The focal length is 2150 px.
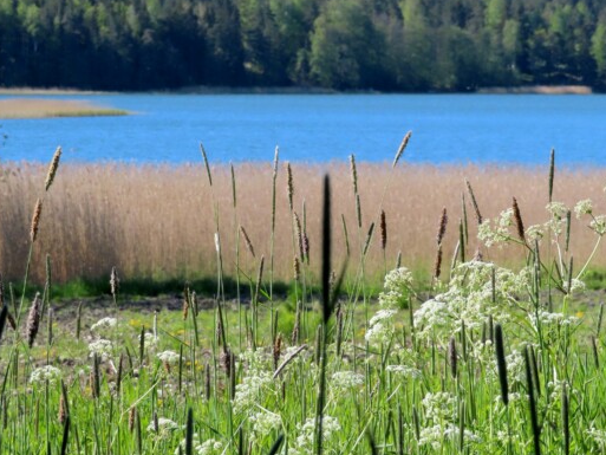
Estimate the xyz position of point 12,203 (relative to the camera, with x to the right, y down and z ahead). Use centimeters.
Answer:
(-412, -33, 3046)

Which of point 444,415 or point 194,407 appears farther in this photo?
point 194,407

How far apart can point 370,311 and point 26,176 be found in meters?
12.0

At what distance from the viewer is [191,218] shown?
30.8 metres

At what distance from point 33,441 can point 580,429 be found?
210 cm

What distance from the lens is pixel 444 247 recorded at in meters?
30.6

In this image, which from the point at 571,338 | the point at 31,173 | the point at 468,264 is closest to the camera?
the point at 468,264

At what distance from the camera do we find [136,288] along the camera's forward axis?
28.3 m

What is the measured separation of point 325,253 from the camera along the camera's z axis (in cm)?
224

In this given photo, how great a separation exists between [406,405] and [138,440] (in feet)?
8.15

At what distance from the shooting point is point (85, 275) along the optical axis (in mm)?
28904

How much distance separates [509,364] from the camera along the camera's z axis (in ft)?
21.5

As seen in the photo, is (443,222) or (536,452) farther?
(443,222)

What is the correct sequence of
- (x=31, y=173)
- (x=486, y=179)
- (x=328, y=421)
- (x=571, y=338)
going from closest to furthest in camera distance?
(x=328, y=421) < (x=571, y=338) < (x=31, y=173) < (x=486, y=179)

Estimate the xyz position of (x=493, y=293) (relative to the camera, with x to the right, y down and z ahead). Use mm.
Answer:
(569, 198, 6413)

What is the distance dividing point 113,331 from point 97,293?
20735 mm

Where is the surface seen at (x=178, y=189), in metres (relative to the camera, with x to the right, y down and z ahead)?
(-2.05, -0.62, 35.49)

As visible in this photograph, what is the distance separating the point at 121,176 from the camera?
121ft

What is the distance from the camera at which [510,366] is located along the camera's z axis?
21.4 feet

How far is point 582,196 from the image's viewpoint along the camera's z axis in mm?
39422

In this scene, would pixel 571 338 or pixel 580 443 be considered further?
pixel 571 338

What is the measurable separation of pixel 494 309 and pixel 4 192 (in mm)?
26400

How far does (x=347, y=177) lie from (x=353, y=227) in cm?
1043
